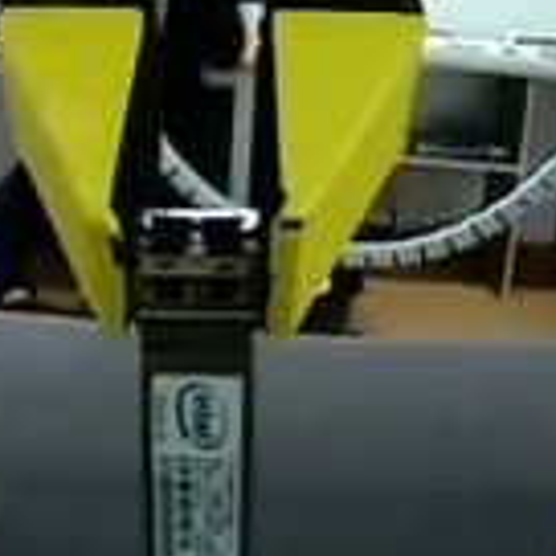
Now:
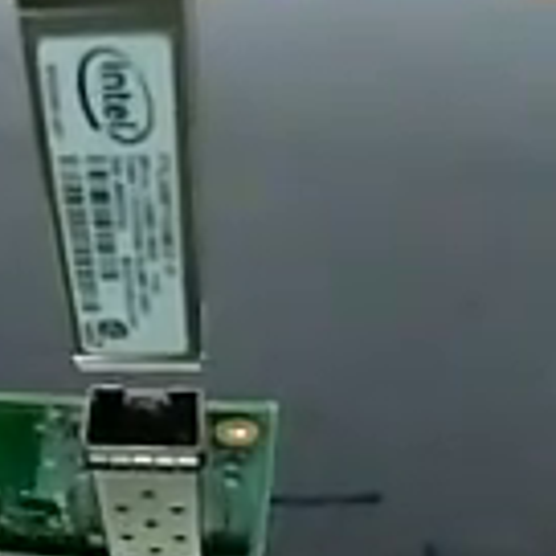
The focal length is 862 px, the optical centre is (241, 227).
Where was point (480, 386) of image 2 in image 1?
out of view
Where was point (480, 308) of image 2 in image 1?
out of view
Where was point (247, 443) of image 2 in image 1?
out of view
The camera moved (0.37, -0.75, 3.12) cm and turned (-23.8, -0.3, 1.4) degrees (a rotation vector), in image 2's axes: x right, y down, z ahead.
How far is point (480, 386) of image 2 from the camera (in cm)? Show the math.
Match in image 1: out of view, so can't triangulate
Depth: about 30.6 cm
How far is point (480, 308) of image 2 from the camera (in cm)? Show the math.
Match in image 1: out of view, so can't triangulate
Depth: about 33.6 cm
